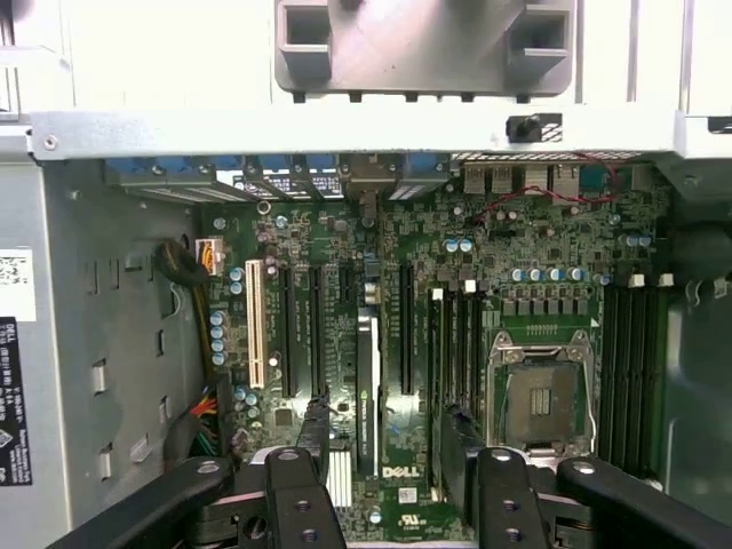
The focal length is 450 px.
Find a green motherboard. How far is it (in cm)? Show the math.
Pixel: (459, 300)
Opposite edges: (231, 379), (602, 345)
Span in pixels = sqrt((602 - 231)**2 + (379 - 345)**2) = 373 px
Actual span ~ 26.2 cm
Depth = focal length * actual span / span in pixels = 450 * 26.2 / 373 = 31.6 cm
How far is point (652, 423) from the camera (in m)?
0.322
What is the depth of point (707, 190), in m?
0.241
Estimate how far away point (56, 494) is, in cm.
16.9
